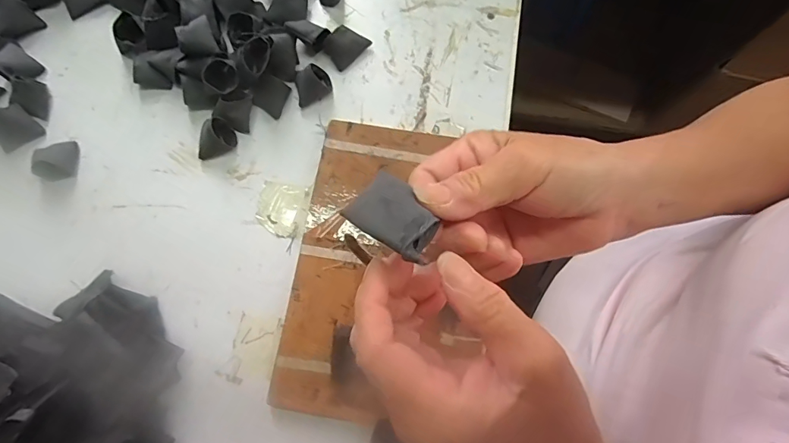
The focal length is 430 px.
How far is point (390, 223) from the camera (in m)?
0.180
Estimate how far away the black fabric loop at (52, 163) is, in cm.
43.7
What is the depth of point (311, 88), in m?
0.426
